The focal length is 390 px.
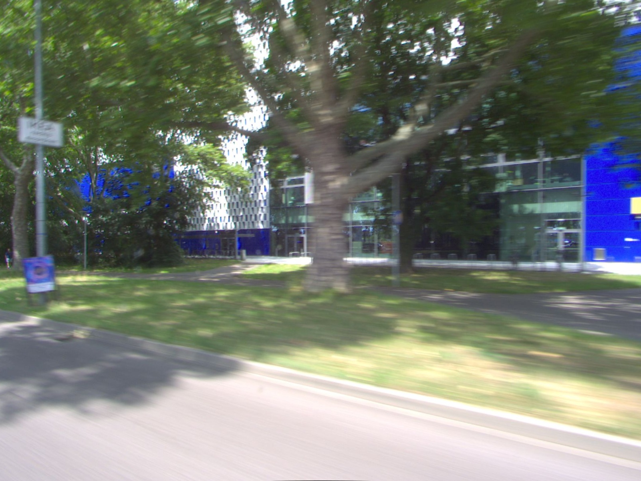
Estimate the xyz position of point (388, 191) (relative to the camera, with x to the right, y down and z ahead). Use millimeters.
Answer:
(4372, -3013, 25299)

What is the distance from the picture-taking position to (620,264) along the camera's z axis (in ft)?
85.8

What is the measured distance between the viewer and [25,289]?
12270 mm

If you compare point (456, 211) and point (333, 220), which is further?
point (456, 211)

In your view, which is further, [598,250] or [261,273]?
[598,250]

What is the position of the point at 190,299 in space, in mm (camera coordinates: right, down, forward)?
(-3221, 1400, 9678)

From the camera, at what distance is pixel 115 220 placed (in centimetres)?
3225

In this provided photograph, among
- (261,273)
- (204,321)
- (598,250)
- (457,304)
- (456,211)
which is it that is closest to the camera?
(204,321)

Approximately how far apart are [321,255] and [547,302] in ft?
23.0

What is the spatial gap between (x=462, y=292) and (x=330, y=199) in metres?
7.40

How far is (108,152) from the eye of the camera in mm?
17109

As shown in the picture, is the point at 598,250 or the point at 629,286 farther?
the point at 598,250

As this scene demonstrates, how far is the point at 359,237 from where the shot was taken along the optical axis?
68.9 m

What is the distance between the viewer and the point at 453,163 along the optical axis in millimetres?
21089

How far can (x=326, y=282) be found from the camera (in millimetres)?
10110

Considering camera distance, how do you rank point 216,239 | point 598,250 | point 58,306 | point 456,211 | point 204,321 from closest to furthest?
point 204,321 < point 58,306 < point 456,211 < point 598,250 < point 216,239

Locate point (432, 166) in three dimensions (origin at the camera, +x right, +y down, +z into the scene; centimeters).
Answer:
(678, -431, 2396)

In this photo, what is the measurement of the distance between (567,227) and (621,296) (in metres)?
17.1

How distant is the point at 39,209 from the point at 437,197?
47727mm

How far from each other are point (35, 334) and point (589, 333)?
9953 mm

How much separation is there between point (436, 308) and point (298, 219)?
43754 millimetres

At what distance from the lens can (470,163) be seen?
69.2ft

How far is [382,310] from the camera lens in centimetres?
833
